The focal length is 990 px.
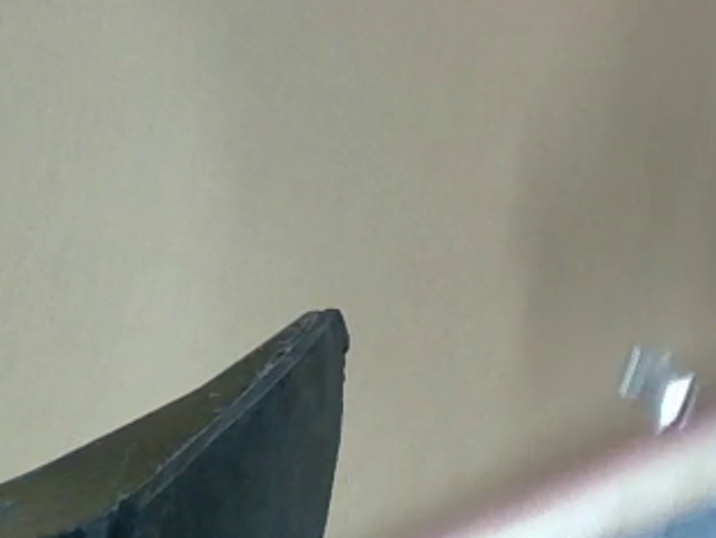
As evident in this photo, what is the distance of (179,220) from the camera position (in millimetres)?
234

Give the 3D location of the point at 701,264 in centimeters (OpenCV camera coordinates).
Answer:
(7.8, -0.1, 21.7)

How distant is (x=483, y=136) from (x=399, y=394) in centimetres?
6.4

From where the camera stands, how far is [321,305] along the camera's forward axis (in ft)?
0.77

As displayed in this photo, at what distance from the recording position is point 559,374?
229mm

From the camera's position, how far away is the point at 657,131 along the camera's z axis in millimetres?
212

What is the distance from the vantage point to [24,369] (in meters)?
0.25

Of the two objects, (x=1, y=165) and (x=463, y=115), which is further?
(x=1, y=165)

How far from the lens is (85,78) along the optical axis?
9.07 inches

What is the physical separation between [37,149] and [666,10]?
0.14 meters

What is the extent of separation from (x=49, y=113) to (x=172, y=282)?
0.05 metres

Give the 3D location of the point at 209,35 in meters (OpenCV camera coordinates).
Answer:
(-0.031, -0.051, 0.223)

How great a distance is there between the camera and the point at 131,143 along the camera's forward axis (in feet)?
0.76

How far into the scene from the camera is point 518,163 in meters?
0.22

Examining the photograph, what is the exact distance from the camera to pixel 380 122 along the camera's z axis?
0.22m

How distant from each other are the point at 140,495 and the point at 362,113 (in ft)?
0.49

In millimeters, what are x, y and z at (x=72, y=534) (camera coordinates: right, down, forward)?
(-19, 18, 73)

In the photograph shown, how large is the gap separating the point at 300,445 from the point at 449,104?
113 mm

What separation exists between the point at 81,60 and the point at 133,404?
8.0cm
